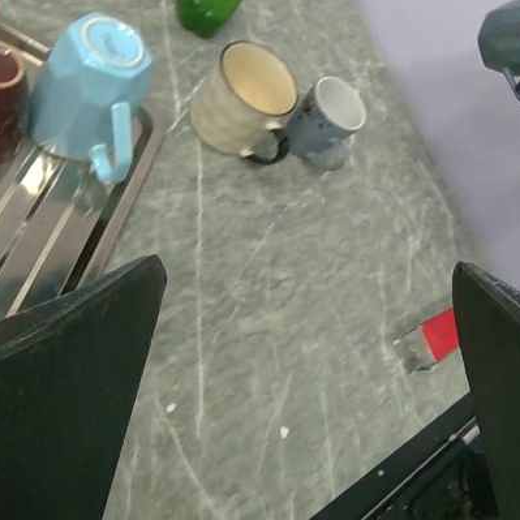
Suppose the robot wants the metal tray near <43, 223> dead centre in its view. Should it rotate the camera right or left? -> Left.
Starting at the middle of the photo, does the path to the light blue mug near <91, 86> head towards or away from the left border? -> Towards.
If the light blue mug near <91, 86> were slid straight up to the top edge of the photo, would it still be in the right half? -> No.
